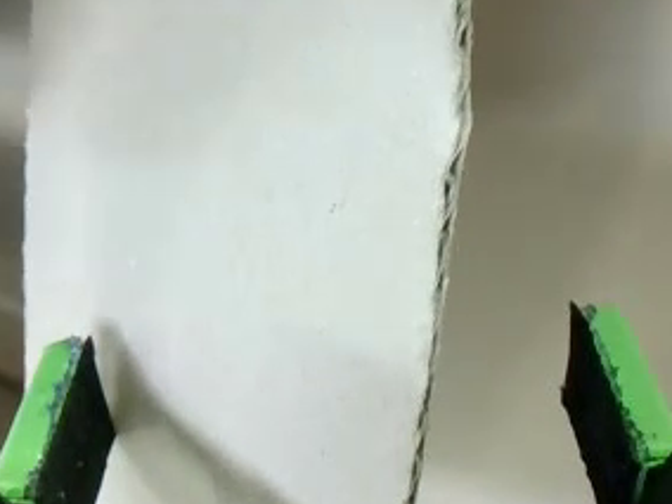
The depth of the surface at (287, 67) is 12.8 cm.
The surface at (356, 60) lies at roughly 12.0 cm from the camera.
The surface at (656, 481) has a depth from the camera of 10.2 cm.
Seen from the camera, the surface at (500, 249) lies at a depth of 25.2 cm.
The surface at (166, 375) is at a depth of 15.7 cm.
The surface at (507, 65) lies at roughly 24.1 cm from the camera.
